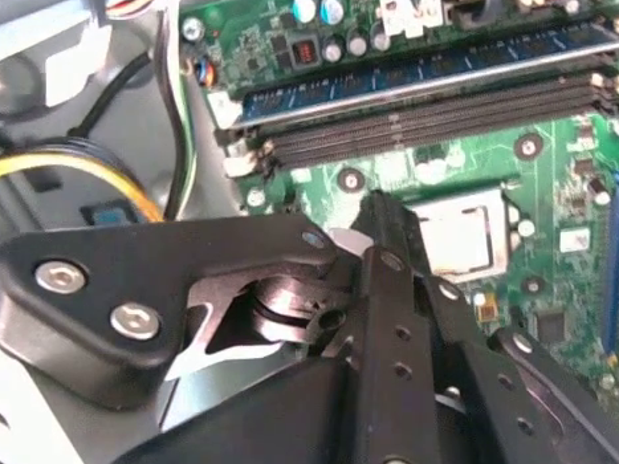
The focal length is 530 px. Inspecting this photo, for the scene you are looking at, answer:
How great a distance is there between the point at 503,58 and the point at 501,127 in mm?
38

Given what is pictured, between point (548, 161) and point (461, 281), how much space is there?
0.069 metres

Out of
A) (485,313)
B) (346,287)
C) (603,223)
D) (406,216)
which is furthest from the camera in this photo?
(485,313)

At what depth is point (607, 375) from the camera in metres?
0.280

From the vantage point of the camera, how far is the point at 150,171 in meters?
0.248

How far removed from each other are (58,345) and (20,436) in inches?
0.76

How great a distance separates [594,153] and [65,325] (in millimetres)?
210

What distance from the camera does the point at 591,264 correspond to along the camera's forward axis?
24.1 cm

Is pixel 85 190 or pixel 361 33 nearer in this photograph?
pixel 361 33

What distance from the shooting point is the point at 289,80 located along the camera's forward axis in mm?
208

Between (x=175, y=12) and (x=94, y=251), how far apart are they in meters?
0.130

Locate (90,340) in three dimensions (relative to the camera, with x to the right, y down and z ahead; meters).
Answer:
(-0.029, 0.014, 0.071)

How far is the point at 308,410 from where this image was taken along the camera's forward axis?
0.077 meters

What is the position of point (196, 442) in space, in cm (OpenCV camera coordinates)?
(-1.4, 2.6, 6.5)

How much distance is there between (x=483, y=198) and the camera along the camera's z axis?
8.77 inches

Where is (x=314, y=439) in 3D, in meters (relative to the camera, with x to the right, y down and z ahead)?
(0.001, 0.029, 0.072)

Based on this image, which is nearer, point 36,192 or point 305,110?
point 305,110

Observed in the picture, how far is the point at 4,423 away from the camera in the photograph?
83 millimetres

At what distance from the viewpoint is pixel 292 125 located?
218mm

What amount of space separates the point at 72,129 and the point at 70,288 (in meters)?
0.184

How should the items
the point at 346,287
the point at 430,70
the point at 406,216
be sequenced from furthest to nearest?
the point at 430,70 > the point at 406,216 > the point at 346,287

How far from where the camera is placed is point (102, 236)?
89mm

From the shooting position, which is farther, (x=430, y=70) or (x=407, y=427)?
(x=430, y=70)
